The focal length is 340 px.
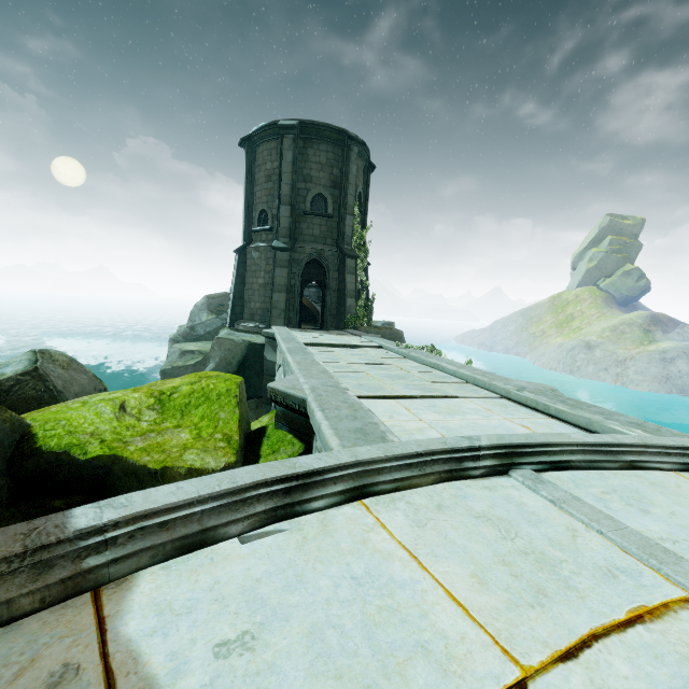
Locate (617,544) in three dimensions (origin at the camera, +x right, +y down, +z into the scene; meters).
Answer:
(1.67, 1.22, 2.10)

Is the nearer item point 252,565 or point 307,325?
point 252,565

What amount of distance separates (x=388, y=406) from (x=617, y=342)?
4786cm

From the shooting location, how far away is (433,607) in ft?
5.17

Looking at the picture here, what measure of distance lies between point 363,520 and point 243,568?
0.77 m

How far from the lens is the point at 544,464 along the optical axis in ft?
10.1

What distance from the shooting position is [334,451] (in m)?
2.73

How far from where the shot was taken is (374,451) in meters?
2.79

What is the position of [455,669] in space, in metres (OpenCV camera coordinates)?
(0.42, 1.24, 1.31)

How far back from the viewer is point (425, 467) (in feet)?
9.18

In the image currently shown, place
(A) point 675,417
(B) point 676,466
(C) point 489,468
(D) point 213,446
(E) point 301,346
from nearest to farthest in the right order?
(C) point 489,468 → (B) point 676,466 → (D) point 213,446 → (E) point 301,346 → (A) point 675,417

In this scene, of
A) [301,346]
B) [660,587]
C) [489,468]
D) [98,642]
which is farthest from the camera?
[301,346]

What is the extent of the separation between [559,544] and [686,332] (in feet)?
180

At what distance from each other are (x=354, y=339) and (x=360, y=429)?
975 cm

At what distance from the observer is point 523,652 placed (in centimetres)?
139

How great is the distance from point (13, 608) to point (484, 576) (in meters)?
2.11

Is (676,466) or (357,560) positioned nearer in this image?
(357,560)

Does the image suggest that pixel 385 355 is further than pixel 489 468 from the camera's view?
Yes

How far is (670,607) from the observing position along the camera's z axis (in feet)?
5.47

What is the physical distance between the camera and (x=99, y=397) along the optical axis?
15.7 feet

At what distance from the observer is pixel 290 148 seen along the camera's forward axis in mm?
16266

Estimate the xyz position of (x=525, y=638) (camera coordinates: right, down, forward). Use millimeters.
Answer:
(766, 1243, 1454)

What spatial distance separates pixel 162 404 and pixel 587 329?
189ft
